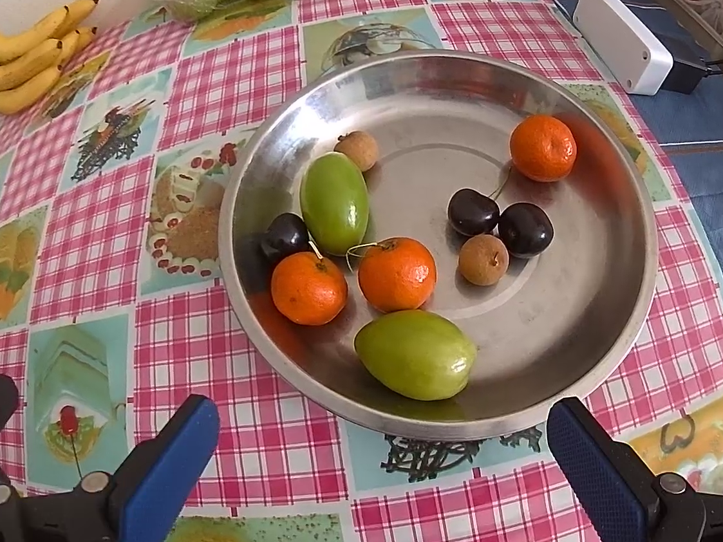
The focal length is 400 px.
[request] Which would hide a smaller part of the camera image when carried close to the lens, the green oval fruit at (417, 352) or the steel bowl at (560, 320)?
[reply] the green oval fruit
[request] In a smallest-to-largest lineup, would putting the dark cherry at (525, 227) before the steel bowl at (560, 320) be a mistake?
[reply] no
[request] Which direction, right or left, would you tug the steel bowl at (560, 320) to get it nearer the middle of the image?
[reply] left
